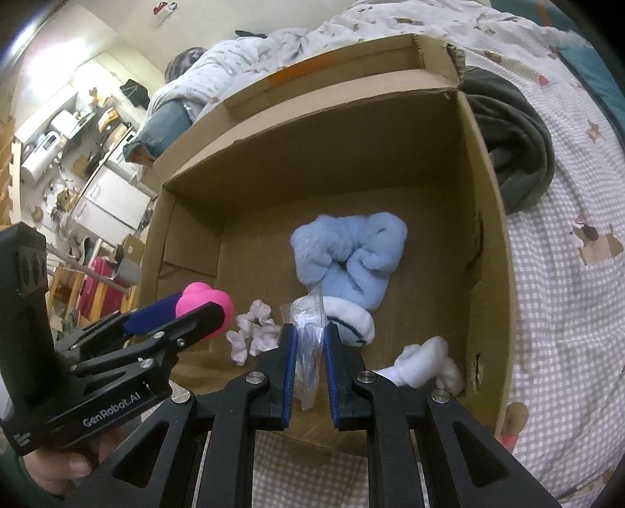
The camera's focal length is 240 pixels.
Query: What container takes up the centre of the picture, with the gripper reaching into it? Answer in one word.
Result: Box
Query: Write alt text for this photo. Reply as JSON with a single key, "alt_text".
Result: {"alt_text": "Black gripper with blue-tipped jaws reaching into an open cardboard box of small soft items on a bed"}
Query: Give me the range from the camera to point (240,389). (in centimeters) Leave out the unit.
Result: 7.1
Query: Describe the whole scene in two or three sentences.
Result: An open cardboard box sits on a bed with patterned bedding and holds a few small items, including light blue fabric, rolled white fabric, a white scrunched piece and clear plastic. Black gripper jaws with blue tips reach into it from the bottom of the picture, and a second black device with a bright pink tip is at the left. A cluttered room with white furniture shows in the upper left background.
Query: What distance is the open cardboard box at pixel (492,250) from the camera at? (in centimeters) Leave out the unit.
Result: 8.8
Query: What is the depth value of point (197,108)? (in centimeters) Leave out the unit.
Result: 50.3
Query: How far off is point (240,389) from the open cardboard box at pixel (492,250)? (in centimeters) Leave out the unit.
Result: 11.9
